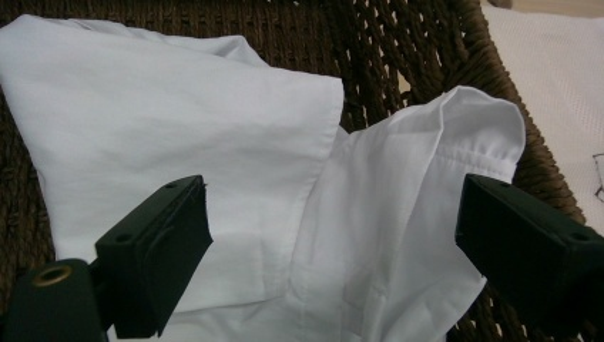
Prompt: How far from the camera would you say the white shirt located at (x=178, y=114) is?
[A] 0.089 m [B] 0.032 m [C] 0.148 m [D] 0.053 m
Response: C

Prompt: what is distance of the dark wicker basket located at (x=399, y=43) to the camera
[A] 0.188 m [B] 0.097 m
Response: A

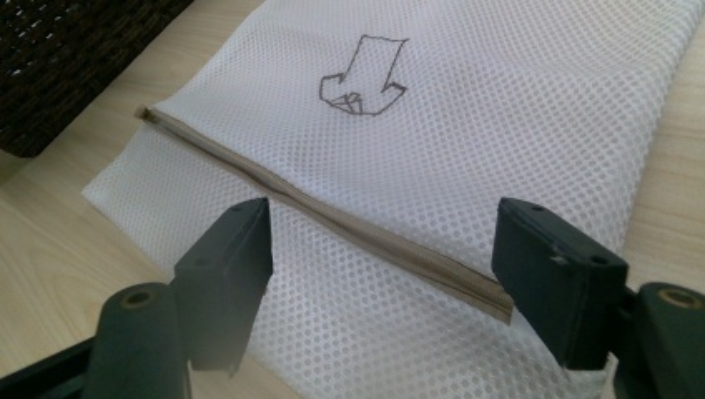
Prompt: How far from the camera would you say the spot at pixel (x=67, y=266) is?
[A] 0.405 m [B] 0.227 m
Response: B

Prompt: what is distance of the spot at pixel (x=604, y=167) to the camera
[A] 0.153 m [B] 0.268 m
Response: A

